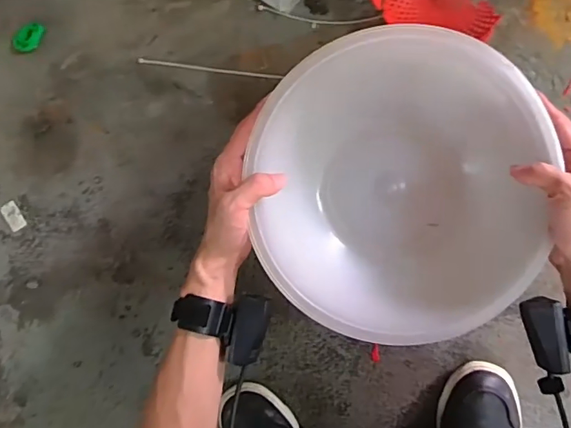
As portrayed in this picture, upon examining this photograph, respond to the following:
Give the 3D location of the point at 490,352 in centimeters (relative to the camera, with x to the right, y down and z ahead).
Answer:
(27.2, 18.3, 62.0)

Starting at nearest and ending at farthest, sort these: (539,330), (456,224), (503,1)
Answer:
(539,330) → (456,224) → (503,1)

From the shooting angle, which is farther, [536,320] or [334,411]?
[334,411]

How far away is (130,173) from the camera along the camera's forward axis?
2.166 ft

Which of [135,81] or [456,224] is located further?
[135,81]

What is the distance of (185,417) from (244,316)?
110 mm

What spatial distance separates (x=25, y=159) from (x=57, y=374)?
312mm

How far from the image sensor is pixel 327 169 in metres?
0.551

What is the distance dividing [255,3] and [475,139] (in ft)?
1.080

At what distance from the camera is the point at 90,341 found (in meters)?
0.685

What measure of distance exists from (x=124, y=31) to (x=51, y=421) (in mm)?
571

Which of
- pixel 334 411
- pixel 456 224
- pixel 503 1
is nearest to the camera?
pixel 456 224

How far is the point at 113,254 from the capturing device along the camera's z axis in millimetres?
670

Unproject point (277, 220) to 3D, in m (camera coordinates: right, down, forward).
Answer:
(-0.009, 0.007, 0.519)

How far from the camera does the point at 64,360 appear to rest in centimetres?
69.7

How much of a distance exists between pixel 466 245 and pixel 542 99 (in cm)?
17.2

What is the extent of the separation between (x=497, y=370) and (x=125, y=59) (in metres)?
0.639

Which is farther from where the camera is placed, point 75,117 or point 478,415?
point 75,117

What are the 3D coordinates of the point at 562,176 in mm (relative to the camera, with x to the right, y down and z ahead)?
(245, -33, 415)

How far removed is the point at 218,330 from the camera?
0.482m

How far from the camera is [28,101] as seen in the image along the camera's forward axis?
67.1 cm

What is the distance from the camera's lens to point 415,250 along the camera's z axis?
55.6 centimetres

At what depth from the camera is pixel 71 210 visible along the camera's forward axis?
2.222 ft
